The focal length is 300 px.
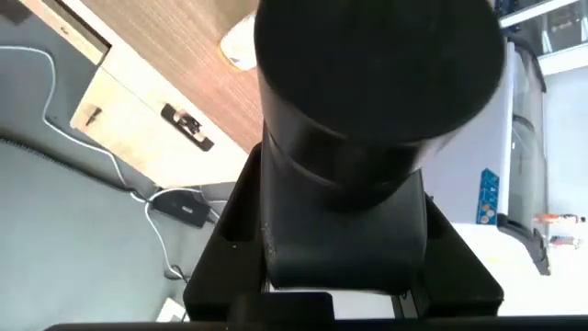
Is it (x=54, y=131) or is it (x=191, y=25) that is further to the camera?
(x=54, y=131)

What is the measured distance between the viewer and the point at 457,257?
0.079 metres

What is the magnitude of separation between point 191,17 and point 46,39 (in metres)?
0.662

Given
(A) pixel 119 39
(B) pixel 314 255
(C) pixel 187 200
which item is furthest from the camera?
(C) pixel 187 200

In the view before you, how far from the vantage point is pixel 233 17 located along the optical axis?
499mm

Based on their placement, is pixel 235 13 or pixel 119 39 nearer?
pixel 119 39

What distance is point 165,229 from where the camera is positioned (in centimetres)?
118.2

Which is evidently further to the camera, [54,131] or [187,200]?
[187,200]

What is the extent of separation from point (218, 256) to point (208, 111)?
1.364 ft

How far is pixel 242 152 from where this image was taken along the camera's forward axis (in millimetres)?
506

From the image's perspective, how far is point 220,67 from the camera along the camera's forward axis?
48.0 cm

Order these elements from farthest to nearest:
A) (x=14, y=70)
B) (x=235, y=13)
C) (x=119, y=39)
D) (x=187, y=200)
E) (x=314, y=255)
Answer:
1. (x=187, y=200)
2. (x=14, y=70)
3. (x=235, y=13)
4. (x=119, y=39)
5. (x=314, y=255)

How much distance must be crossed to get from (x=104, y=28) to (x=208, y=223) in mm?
1023

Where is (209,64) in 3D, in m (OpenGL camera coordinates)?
(-0.131, 0.157, -0.468)

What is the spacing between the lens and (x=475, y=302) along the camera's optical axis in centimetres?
6.8

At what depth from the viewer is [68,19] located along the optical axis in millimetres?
410

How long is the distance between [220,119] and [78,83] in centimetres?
67.2

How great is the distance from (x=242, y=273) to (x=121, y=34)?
0.424m

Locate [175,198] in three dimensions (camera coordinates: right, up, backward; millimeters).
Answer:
(-474, -135, -1192)

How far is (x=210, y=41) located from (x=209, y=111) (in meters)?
0.113

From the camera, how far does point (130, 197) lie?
1.102 metres

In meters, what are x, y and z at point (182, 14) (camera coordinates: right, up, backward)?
(-0.165, 0.225, -0.441)

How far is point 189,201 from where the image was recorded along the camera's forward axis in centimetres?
122.7
